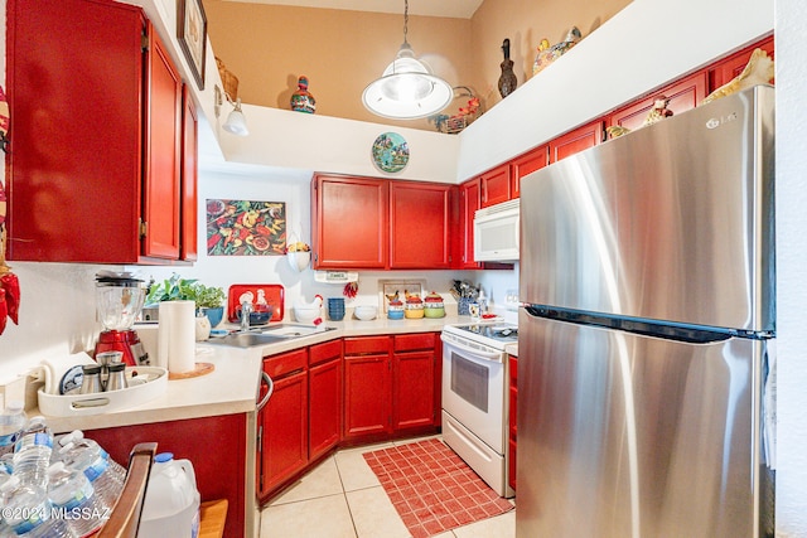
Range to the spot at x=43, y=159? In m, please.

I'd estimate 1.26 m.

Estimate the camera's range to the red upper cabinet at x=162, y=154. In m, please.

Looks like 1.50 m.

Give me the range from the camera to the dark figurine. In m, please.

It's roughly 2.85 m from the lens.

